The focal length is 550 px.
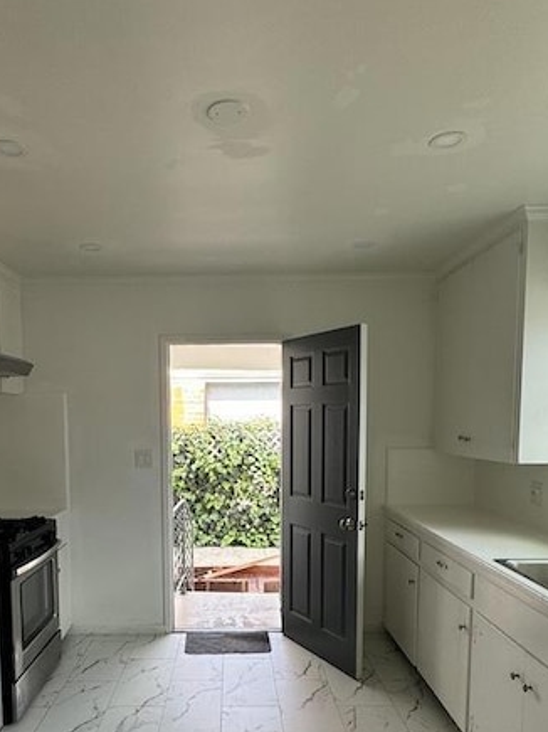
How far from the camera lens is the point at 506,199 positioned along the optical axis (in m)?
2.69

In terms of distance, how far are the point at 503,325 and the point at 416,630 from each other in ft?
5.48

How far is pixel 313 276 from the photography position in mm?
3834

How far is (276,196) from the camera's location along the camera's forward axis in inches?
99.5

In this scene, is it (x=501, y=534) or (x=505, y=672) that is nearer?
(x=505, y=672)

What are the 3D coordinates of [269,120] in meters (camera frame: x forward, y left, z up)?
(1.90, 0.03, 0.73)

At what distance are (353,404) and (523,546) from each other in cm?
106

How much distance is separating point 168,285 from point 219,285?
33 cm

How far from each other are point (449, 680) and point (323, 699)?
2.14 feet

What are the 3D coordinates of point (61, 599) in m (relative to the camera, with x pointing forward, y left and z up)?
(3.21, 1.37, -1.50)

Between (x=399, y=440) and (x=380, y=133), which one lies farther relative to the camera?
(x=399, y=440)

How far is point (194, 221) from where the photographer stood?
9.07ft

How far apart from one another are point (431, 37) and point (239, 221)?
1.37 meters

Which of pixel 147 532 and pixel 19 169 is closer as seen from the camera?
pixel 19 169

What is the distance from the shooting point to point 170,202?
2527 mm

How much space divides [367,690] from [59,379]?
8.76ft

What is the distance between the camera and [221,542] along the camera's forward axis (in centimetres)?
610

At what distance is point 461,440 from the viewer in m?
3.31

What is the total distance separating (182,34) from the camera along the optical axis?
4.87 feet

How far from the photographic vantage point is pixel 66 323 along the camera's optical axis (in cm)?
363

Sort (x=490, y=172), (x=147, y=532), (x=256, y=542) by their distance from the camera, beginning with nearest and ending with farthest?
(x=490, y=172)
(x=147, y=532)
(x=256, y=542)

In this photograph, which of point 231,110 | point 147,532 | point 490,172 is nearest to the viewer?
point 231,110

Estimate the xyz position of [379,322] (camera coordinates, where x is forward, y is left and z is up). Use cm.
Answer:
(386, -66, 24)
